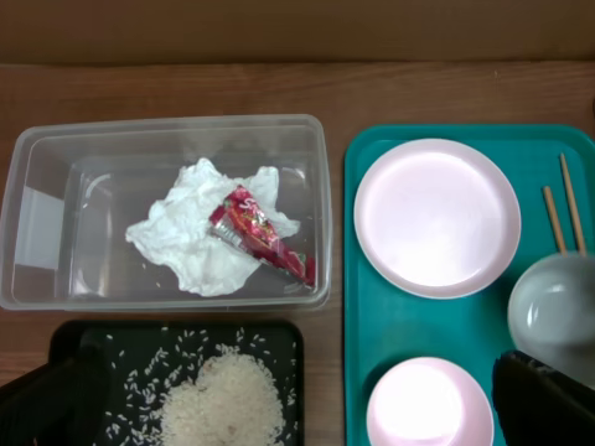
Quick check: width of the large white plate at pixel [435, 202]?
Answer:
Probably around 18.7 cm.
